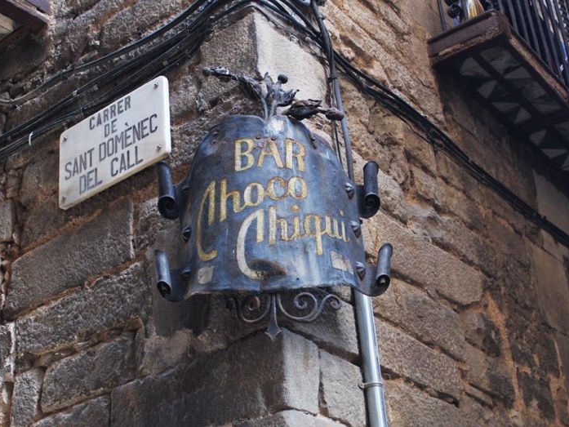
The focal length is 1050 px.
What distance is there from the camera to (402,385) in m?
3.41

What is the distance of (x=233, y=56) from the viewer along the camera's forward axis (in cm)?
346

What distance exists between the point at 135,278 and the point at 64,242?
44 cm

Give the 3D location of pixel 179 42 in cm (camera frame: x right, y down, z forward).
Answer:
(-36, -59, 362)

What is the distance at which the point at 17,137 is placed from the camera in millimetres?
4041

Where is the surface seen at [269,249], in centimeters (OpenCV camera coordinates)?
(-4, 10, 287)

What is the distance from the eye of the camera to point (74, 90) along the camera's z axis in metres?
3.93

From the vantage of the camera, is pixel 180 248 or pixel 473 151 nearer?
pixel 180 248

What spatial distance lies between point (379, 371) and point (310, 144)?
28.1 inches

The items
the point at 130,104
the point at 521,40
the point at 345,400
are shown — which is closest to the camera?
the point at 345,400

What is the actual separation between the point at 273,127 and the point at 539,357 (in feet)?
6.15

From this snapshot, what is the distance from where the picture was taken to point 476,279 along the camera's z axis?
412 centimetres

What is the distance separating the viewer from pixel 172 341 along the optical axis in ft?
10.5

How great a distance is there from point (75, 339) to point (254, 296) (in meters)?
0.86

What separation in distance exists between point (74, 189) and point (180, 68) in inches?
22.6

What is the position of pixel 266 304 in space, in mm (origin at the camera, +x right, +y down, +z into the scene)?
(-50, 251, 2904)

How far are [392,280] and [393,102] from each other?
2.53ft

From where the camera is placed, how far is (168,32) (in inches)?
146

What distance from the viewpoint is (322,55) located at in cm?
368

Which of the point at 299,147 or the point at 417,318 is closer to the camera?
the point at 299,147

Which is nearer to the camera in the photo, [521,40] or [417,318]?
[417,318]

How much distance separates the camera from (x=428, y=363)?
359 cm

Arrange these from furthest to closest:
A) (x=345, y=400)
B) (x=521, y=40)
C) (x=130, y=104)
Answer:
(x=521, y=40), (x=130, y=104), (x=345, y=400)
